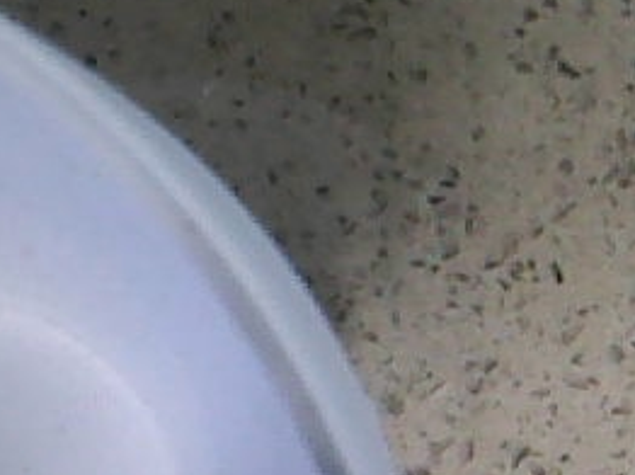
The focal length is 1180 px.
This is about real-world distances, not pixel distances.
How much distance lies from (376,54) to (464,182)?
0.022 m

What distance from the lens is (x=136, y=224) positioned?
0.436ft

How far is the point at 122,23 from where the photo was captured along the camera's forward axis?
7.00 inches

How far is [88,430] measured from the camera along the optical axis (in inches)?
6.02

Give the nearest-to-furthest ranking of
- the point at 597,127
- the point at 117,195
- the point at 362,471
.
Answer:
the point at 362,471 → the point at 117,195 → the point at 597,127

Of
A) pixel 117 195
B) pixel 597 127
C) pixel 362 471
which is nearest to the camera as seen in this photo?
pixel 362 471

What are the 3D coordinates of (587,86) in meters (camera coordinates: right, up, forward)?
(0.038, 0.021, 0.165)

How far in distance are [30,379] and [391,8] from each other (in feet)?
0.233

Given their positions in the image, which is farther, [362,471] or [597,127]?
[597,127]

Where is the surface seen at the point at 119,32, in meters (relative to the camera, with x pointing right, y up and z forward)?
(-0.029, 0.030, 0.178)

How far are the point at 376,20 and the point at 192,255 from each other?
66 mm

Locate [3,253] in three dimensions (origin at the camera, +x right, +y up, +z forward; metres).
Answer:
(-0.037, -0.002, 0.145)

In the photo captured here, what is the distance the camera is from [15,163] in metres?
0.133

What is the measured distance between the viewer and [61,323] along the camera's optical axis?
150mm

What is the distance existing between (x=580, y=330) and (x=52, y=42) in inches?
3.46

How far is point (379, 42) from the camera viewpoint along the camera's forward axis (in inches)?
6.73

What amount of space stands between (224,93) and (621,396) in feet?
0.237

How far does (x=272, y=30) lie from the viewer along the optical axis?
174mm

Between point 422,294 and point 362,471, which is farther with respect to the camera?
point 422,294

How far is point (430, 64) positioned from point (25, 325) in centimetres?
6.6

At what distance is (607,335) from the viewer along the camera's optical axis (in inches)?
6.51

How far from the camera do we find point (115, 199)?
131 mm

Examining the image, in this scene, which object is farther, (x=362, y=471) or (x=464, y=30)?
(x=464, y=30)
